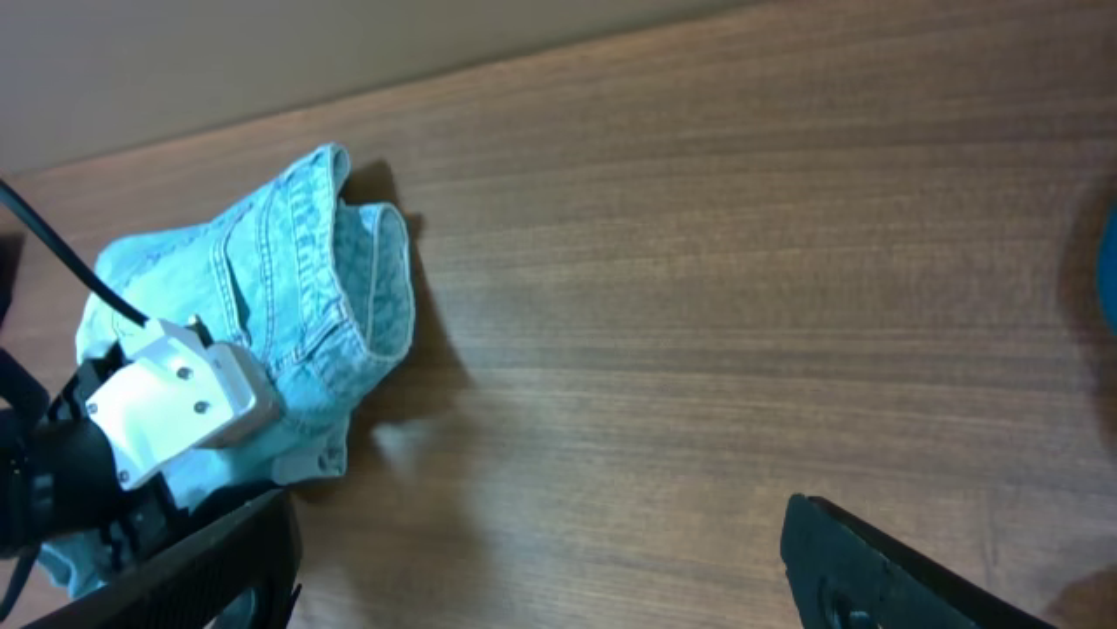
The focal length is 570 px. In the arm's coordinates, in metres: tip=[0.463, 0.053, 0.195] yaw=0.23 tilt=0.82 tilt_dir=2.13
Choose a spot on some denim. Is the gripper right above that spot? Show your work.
Denim: at (288, 273)
Going straight down, the gripper lands at: (693, 515)
Gap right in the image ~ -0.221 m
Gap up in the image ~ 0.135 m
Image right, in the arm's axes = (cos(yaw), sin(yaw)) = (cos(0.23), sin(0.23)) = (0.974, 0.228)
Image up, in the arm's axes = (-sin(yaw), cos(yaw)) = (-0.228, 0.974)
Move = gap right * image right + gap up * image up = -0.221 * (0.974, 0.228) + 0.135 * (-0.228, 0.974) = (-0.246, 0.081) m
New position = tip + move = (0.463, 0.053) + (-0.246, 0.081) = (0.217, 0.134) m
Length of the move = sqrt((-0.246)**2 + 0.081**2) = 0.259 m
Lined up (within 0.02 m)? 0.259 >= 0.02, so no
